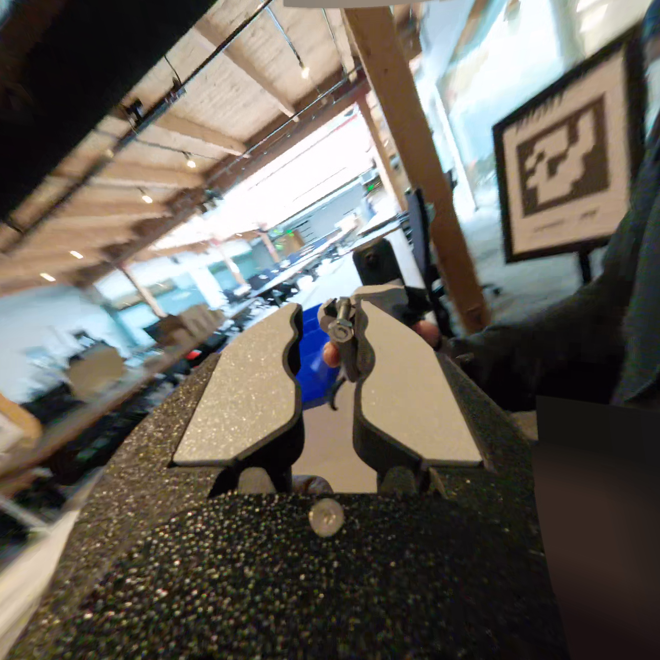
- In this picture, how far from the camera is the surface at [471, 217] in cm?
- about 498.4 centimeters
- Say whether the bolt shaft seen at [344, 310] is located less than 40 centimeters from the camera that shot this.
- yes
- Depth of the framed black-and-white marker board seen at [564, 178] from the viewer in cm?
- about 51.6 centimeters
